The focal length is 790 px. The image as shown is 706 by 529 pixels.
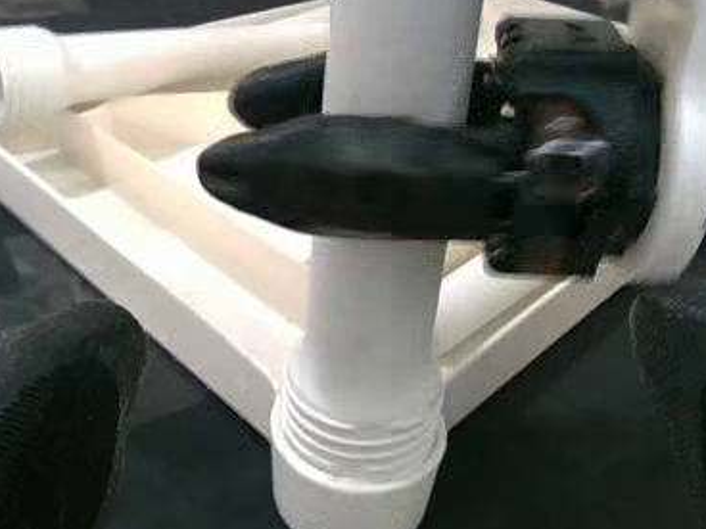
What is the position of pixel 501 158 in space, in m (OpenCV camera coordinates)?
(0.035, -0.025, 0.181)

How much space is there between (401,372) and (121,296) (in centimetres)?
15.7

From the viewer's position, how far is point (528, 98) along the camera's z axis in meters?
0.187

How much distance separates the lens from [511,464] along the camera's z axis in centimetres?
28.1

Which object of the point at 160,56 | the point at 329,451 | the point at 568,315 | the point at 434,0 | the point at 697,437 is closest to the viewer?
the point at 697,437

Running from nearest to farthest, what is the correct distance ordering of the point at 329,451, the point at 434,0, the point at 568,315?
the point at 434,0 → the point at 329,451 → the point at 568,315

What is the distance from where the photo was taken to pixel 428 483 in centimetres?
24.9

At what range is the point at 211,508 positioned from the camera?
256 millimetres

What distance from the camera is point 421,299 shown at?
0.212m

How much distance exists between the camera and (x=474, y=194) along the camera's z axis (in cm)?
18.0

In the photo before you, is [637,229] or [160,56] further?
[160,56]

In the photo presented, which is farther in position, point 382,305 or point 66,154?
point 66,154

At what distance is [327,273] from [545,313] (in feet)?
0.467

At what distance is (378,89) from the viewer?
0.180 m

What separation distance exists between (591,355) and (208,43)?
286 millimetres

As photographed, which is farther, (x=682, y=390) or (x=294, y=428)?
(x=294, y=428)

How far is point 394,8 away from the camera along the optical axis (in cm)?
16.8

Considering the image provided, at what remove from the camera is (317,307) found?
0.720ft

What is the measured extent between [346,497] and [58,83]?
29.2 centimetres

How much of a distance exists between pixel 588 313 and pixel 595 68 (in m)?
0.187

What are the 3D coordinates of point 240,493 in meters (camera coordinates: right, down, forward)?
(-0.037, 0.076, 0.261)

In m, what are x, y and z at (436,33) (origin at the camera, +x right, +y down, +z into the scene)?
(0.019, -0.051, 0.172)

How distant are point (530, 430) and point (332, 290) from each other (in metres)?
0.123
